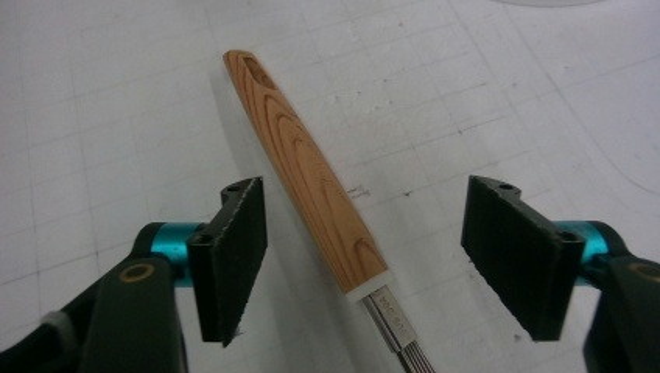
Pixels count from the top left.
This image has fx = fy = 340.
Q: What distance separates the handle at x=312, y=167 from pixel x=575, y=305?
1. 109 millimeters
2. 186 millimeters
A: 1.
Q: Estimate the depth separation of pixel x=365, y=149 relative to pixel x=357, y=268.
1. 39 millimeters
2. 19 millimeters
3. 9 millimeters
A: 1.
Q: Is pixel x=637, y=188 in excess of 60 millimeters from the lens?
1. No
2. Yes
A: 2.
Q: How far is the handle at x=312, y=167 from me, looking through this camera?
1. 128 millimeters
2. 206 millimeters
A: 1.
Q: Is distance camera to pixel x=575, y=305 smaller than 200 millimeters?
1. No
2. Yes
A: 2.
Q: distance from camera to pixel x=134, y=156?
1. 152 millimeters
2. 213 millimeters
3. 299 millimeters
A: 1.
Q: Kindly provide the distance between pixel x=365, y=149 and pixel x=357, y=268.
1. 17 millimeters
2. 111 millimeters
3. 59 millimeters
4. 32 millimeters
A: 3.
